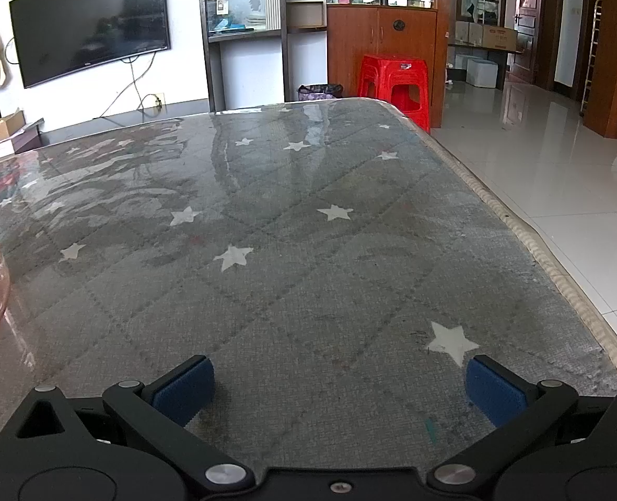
By what amount is the surface at (107, 36) deeper than the surface at (585, 364)?
1: 275 cm 2: 165 cm 3: 457 cm 4: 100 cm
=> 2
Which of the surface at (251, 67) and the surface at (616, 360) is the camera farther from?
1: the surface at (616, 360) 2: the surface at (251, 67)
=> 2
Tell me the distance from the camera to the surface at (413, 39).
1: 399 cm 2: 204 cm
=> 2
Please report the distance between the lens and the surface at (274, 6).
1: 323 cm 2: 158 cm
=> 2
